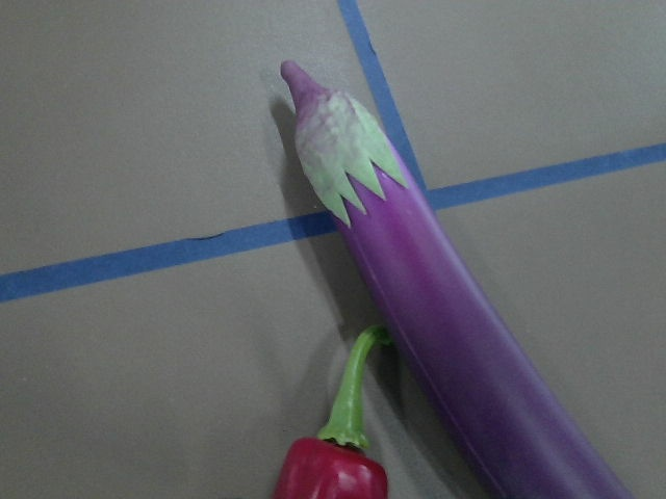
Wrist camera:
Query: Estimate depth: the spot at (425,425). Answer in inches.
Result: 7.7 inches
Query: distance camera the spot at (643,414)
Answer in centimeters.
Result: 21.8 centimeters
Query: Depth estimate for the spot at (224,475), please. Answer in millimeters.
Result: 175 millimeters
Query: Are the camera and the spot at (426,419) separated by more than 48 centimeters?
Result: no
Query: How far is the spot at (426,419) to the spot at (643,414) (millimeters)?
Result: 106 millimeters
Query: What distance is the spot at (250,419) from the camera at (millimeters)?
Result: 182 millimeters
